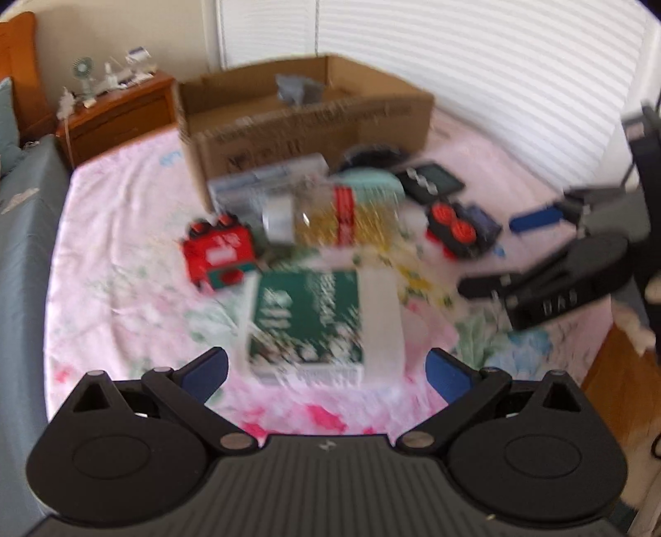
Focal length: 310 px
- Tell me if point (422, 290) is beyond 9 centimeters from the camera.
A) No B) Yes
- B
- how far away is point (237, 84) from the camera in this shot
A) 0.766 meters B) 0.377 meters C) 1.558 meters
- B
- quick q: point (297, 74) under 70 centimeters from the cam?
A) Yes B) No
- A
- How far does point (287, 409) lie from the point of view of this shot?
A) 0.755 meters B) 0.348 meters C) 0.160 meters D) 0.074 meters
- C
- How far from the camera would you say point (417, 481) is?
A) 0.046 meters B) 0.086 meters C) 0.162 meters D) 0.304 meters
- A
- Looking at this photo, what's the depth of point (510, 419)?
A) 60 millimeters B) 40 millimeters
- A
